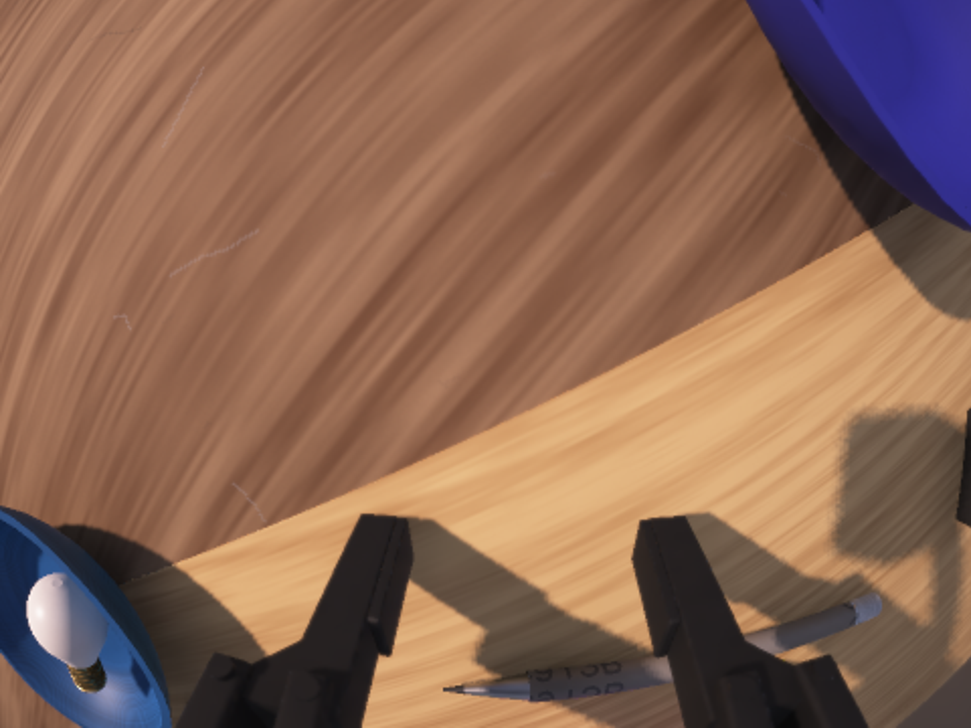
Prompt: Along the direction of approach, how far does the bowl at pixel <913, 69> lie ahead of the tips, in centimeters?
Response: 4.4 centimeters

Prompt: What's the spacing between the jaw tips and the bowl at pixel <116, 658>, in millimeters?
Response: 144 millimeters

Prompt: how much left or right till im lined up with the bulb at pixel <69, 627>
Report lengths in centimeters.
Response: 11.3 centimeters to the left

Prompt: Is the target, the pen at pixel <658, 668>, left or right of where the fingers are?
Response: Right

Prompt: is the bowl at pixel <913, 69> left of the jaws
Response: Nope

